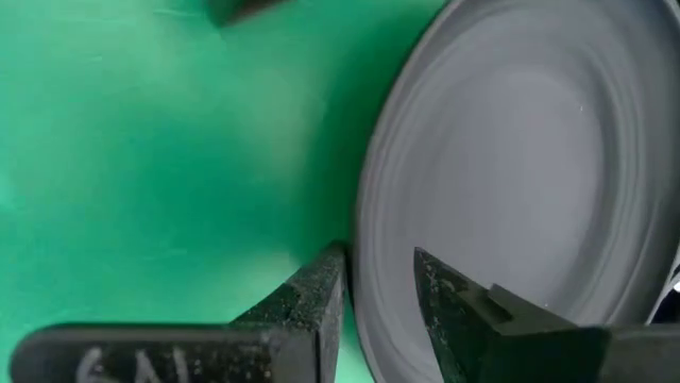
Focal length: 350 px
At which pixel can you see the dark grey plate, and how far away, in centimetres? (x=521, y=160), 15.0cm
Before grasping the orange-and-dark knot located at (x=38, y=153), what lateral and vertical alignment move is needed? can't see any orange-and-dark knot
